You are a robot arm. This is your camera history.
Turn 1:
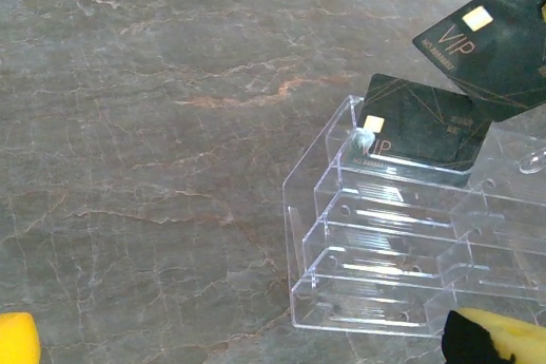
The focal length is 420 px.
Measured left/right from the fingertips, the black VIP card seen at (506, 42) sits 12.1 cm right.
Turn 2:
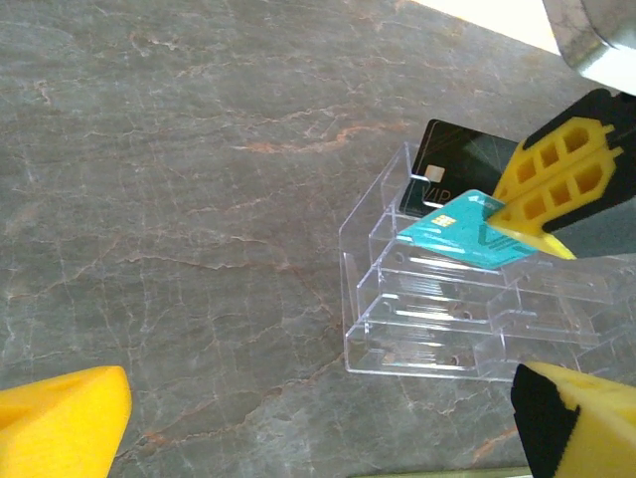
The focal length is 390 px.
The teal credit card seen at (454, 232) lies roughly 14.0 cm from the fingertips.
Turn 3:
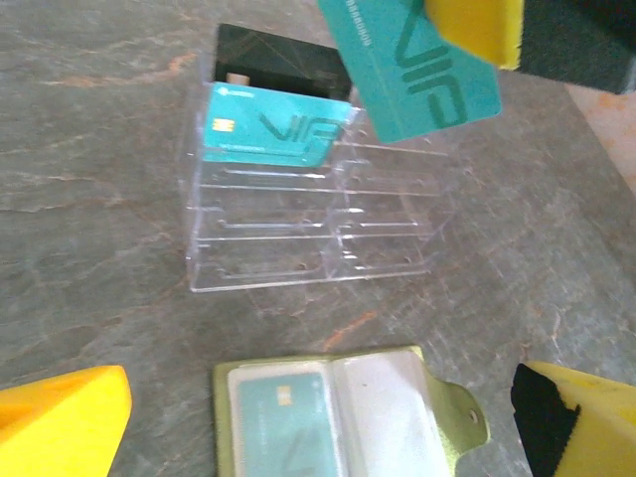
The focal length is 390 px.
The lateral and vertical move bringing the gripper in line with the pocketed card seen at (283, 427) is 1.9 cm left and 12.3 cm down.
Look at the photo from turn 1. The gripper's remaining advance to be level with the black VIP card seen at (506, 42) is 12.6 cm.
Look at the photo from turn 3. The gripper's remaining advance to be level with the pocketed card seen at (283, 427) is 8.5 cm.
